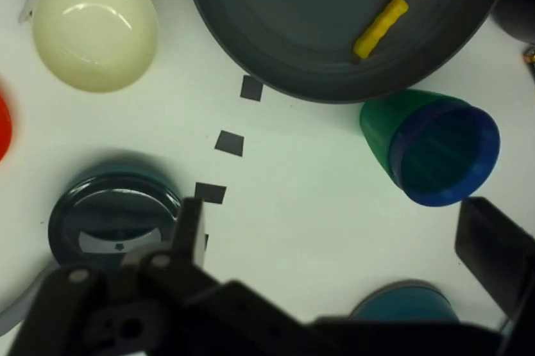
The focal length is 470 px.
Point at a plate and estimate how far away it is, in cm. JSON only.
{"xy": [287, 4], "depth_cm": 36.4}
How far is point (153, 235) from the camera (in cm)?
38.7
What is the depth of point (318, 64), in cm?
37.9
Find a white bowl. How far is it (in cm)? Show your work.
Location: (95, 29)
Edges: (32, 28), (158, 28)
Apparent size = 158 - 32 = 126 px
Physical size ≈ 8.3 cm
Depth = focal length × physical size / apparent size = 470 × 8.3 / 126 = 31.0 cm
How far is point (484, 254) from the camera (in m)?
0.142
